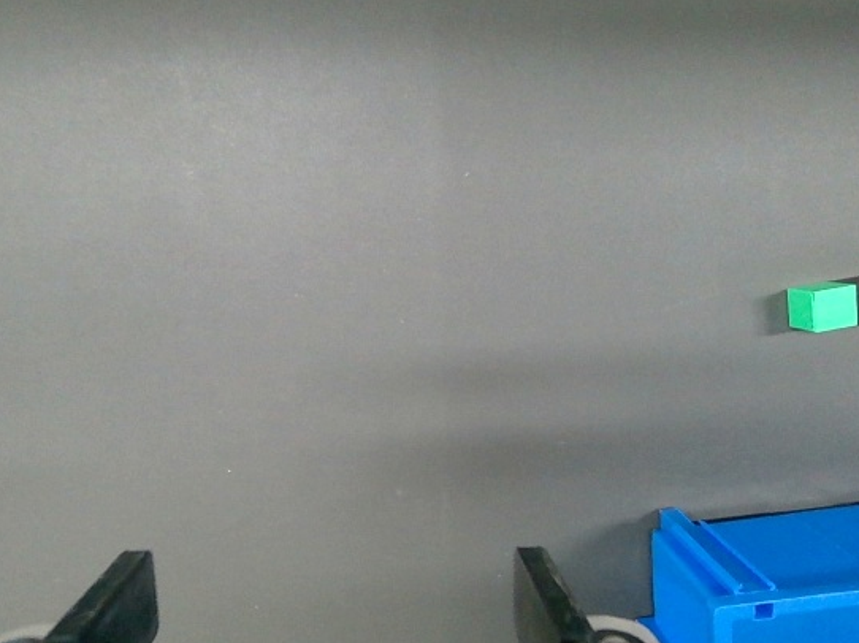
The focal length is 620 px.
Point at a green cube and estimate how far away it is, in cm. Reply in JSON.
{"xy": [820, 308], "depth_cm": 52.2}
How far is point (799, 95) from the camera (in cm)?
51.1
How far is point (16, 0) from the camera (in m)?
0.493
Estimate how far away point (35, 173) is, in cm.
51.9
